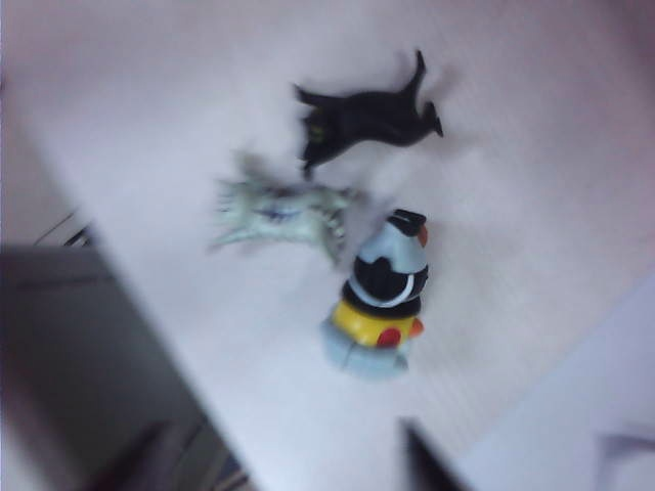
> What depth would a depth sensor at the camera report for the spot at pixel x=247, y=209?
Approximately 7.2 inches.
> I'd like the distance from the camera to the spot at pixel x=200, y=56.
Approximately 7.8 inches.
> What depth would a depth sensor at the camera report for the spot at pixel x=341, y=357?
Approximately 6.3 inches.
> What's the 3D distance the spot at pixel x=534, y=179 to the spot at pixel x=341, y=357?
Approximately 4.0 inches.
